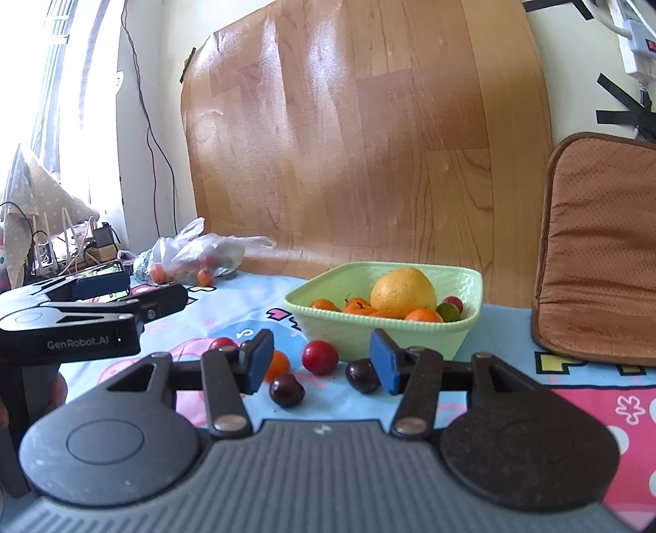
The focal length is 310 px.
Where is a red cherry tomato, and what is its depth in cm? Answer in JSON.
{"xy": [321, 357], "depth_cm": 23.2}
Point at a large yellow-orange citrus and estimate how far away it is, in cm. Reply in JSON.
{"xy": [404, 291], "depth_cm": 26.2}
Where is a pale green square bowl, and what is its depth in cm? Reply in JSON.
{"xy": [424, 336], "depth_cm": 19.9}
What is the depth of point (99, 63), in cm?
62.7
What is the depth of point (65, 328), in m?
0.10
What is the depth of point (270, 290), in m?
0.46
